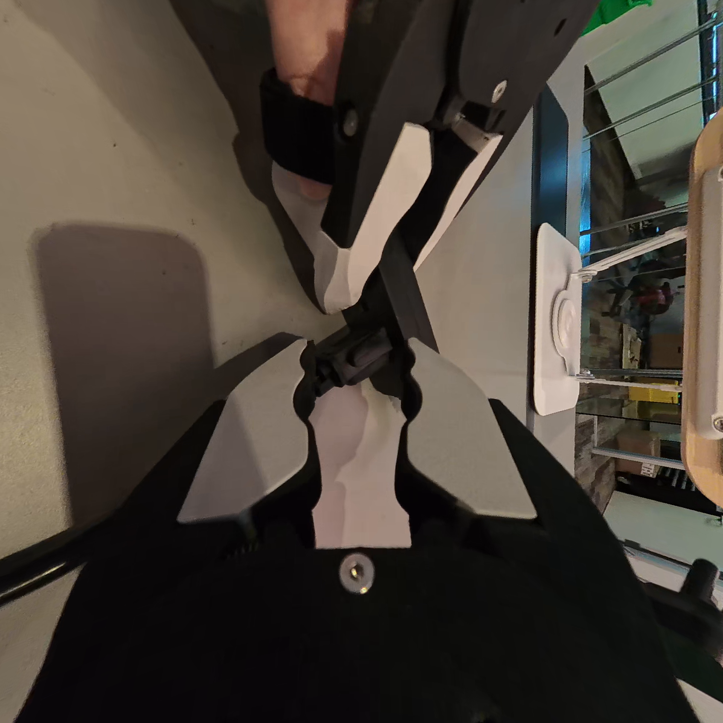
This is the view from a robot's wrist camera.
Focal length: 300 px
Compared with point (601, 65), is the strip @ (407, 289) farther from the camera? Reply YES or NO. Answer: NO.
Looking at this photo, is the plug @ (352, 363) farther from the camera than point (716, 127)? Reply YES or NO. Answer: NO.
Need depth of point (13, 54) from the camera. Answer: Approximately 9.0cm.
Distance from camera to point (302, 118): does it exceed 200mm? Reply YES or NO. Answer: NO.
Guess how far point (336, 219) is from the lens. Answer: Approximately 10.1cm.
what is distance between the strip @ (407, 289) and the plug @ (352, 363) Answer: Approximately 4.7cm.
